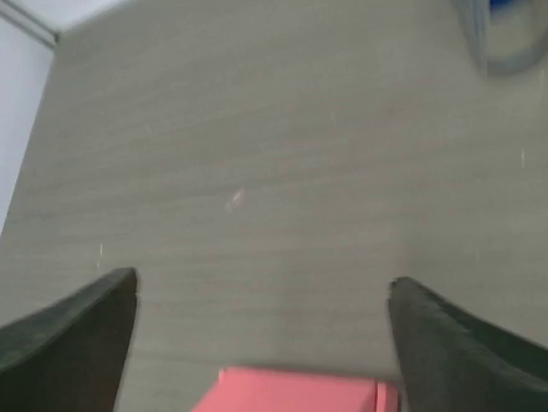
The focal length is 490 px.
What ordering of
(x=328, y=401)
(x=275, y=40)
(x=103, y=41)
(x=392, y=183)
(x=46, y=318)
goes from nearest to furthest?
(x=46, y=318)
(x=328, y=401)
(x=392, y=183)
(x=275, y=40)
(x=103, y=41)

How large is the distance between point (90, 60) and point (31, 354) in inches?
27.61

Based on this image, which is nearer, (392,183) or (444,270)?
(444,270)

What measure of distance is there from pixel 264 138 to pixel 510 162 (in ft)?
0.701

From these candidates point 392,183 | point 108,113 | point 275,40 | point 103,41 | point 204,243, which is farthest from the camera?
point 103,41

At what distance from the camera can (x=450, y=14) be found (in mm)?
383

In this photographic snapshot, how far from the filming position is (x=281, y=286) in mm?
383

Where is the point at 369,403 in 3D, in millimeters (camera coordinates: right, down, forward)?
(56, 117, 282)

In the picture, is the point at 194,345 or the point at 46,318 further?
the point at 194,345

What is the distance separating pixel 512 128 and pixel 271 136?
0.664 ft

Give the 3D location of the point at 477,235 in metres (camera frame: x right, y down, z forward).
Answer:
(0.131, 0.019, 0.312)

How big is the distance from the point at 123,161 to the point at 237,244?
8.67 inches

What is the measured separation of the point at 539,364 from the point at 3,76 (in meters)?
0.858

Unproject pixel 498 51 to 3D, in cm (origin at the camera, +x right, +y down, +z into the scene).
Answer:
(14.3, -9.8, 31.4)

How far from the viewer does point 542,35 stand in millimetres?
311

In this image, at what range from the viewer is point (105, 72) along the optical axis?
0.669 meters

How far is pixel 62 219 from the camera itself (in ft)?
1.974

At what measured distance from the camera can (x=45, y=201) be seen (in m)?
0.642

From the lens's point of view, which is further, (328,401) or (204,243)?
(204,243)

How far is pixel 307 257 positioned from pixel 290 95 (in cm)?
15.9

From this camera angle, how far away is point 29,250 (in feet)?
2.045

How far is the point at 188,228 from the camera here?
1.531 ft

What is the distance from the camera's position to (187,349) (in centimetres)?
41.5
